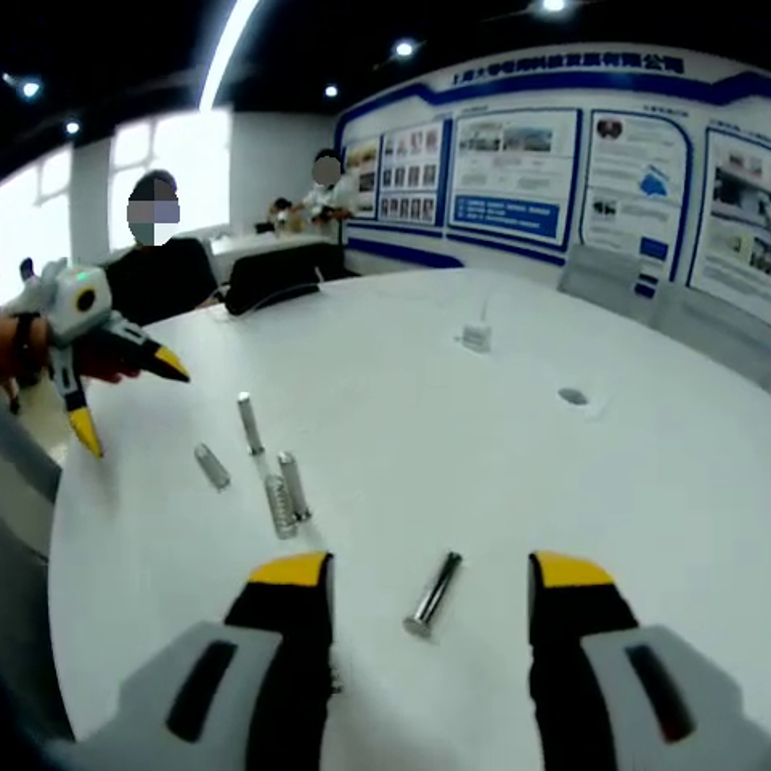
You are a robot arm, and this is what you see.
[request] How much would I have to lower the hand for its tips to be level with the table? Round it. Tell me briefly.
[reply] To bring its tips level with the table, the hand must descend 8 cm.
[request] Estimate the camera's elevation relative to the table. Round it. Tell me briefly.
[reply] The lens's height over the table is 20 cm.
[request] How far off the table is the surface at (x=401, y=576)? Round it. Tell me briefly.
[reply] Measured up from the table, the surface at (x=401, y=576) is at 0 cm.
